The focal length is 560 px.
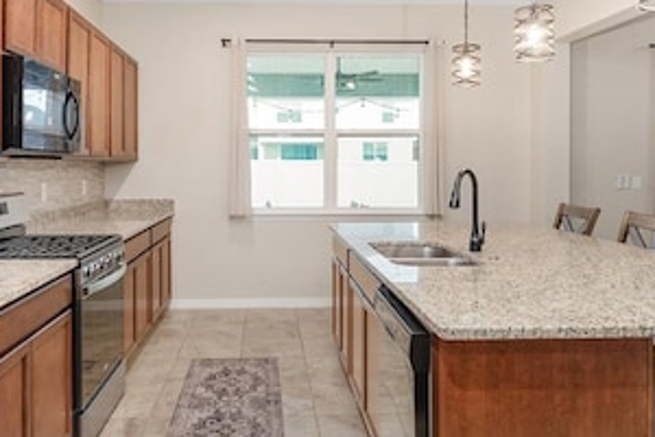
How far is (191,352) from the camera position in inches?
155

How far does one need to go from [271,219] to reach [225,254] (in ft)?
1.70

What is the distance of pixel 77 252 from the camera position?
2.51 metres

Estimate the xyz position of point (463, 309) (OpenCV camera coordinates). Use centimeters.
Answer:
(37, 25, 164)

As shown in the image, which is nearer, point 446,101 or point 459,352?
point 459,352

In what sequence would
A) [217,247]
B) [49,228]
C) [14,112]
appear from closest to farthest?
1. [14,112]
2. [49,228]
3. [217,247]

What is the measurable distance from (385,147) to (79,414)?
351 centimetres

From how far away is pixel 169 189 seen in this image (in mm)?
4935

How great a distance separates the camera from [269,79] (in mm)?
5041

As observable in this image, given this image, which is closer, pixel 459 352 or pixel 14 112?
pixel 459 352

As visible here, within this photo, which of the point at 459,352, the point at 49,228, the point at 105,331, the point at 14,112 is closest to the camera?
the point at 459,352

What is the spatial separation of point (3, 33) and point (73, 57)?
91 cm

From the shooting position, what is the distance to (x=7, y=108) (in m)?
2.30

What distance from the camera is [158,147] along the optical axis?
4.89 m

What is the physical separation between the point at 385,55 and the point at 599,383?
12.9ft

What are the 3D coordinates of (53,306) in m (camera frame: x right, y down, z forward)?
(-1.10, 0.35, 2.19)

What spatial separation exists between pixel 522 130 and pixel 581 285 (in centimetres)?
355

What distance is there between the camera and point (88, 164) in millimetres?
4448

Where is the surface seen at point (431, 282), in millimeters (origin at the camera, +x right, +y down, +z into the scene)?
(343, 211, 1978)

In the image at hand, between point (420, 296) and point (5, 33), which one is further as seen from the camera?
point (5, 33)

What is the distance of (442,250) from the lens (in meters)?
2.99

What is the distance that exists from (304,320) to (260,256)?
0.71 m

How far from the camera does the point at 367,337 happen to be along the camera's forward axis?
2.56 meters
